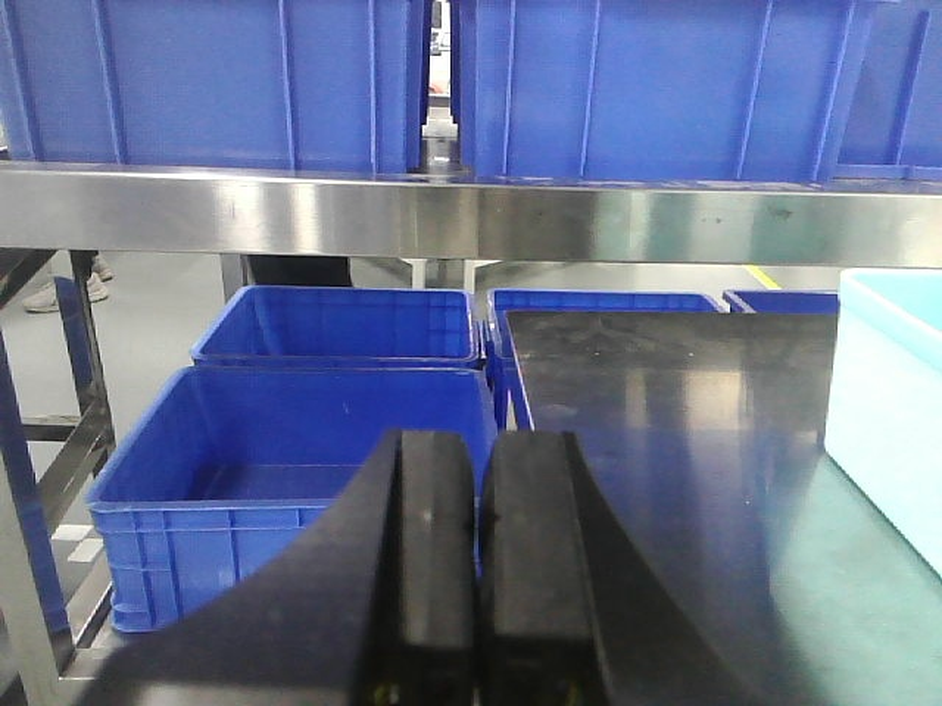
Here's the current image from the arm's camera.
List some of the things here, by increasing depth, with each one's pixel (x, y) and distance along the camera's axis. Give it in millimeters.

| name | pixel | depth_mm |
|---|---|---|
| white plastic bin | [883, 427] | 350 |
| blue plastic crate | [292, 84] | 571 |
| blue plastic crate | [754, 90] | 598 |
| blue plastic crate | [894, 131] | 727 |
| blue plastic crate | [227, 466] | 978 |
| blue plastic crate | [278, 327] | 1246 |

